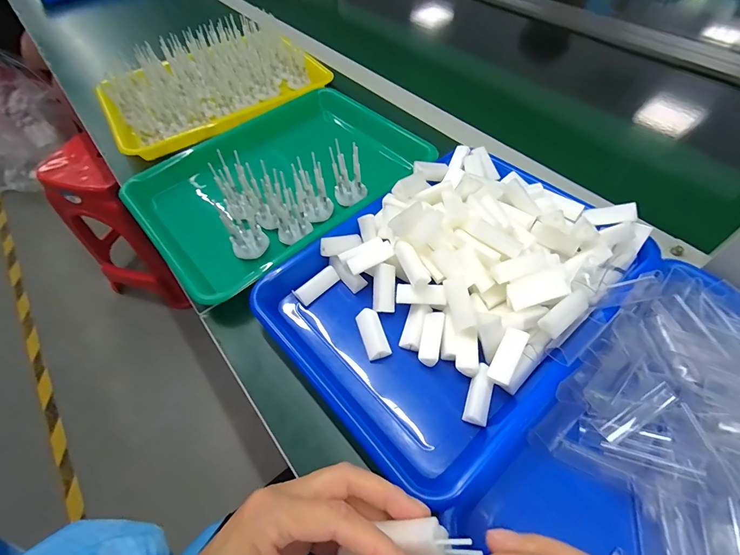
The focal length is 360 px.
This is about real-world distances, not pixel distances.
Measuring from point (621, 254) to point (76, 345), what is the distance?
1.343m

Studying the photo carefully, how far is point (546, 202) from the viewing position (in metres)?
0.374

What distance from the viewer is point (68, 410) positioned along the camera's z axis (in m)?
1.005

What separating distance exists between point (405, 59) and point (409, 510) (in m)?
1.988

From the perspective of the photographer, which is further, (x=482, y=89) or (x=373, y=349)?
(x=482, y=89)

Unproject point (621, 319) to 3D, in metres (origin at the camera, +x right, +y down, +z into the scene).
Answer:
(0.202, 0.034, 0.291)

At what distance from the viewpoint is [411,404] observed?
1.003ft

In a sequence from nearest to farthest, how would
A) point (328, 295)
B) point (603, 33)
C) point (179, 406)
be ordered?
point (328, 295)
point (179, 406)
point (603, 33)

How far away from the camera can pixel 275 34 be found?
1.950 ft

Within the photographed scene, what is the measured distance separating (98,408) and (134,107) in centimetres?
88.1

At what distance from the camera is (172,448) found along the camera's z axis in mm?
922

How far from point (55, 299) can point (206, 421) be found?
2.278 ft

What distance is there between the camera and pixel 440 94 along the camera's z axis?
1.622 m

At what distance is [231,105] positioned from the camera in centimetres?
54.2

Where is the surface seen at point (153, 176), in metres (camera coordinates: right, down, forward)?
(-0.277, -0.129, 0.462)

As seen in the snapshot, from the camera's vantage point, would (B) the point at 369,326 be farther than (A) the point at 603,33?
No

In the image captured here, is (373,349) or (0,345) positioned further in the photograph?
(0,345)

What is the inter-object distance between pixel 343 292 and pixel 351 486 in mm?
187

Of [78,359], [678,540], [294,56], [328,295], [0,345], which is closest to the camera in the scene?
[678,540]

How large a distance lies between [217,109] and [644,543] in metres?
0.672

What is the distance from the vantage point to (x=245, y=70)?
0.590 metres

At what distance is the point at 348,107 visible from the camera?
0.570 metres

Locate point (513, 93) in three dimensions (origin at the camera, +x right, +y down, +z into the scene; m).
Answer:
(0.638, -0.815, 1.604)
